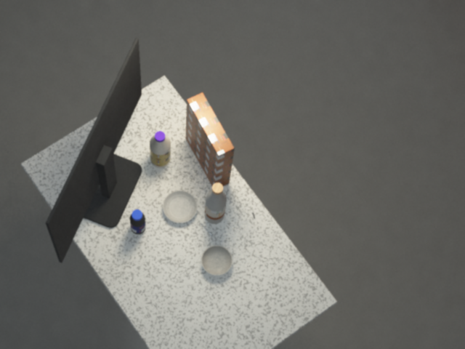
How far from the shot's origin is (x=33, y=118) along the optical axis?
3956 millimetres

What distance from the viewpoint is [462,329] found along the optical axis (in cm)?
375.7

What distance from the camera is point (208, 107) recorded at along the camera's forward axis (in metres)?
2.928

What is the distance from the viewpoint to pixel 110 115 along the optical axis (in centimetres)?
282.3

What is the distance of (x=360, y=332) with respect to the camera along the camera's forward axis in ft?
12.241

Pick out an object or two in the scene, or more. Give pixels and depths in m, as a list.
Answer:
- bowl (216, 259): 3.058 m

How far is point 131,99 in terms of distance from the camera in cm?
300.2

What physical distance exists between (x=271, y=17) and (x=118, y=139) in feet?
4.400

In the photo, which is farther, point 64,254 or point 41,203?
point 41,203

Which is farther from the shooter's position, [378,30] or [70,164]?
[378,30]

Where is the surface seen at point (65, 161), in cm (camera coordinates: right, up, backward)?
(-50.3, 3.8, -314.6)

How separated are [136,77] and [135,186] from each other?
352 millimetres

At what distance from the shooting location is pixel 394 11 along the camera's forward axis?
4.210 m

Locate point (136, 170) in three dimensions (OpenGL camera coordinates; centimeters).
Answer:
(-29.0, 1.2, -313.8)

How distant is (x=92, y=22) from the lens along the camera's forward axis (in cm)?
411.6

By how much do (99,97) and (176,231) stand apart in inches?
42.58

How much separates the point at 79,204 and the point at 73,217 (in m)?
0.039

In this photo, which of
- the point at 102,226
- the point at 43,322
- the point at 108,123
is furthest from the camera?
the point at 43,322
